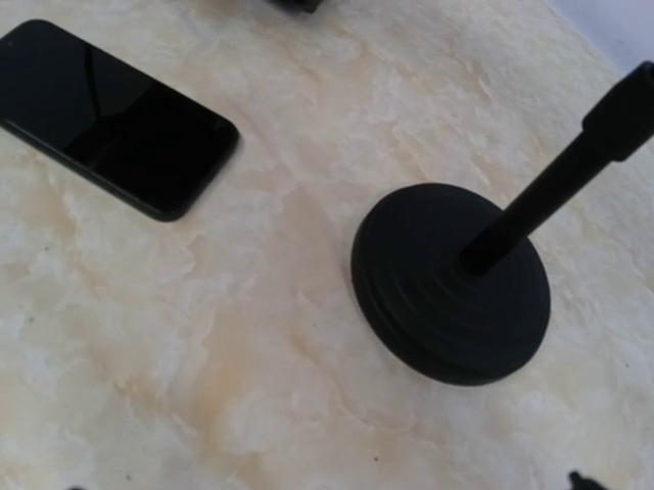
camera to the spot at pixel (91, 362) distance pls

Close to 19.5 centimetres.

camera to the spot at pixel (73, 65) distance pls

Close to 25.7 centimetres.

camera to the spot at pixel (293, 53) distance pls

Close to 32.7 centimetres.

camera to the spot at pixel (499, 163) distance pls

Close to 33.4 centimetres.

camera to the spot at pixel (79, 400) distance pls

Close to 18.7 centimetres.

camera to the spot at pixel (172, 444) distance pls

Close to 19.0 centimetres.

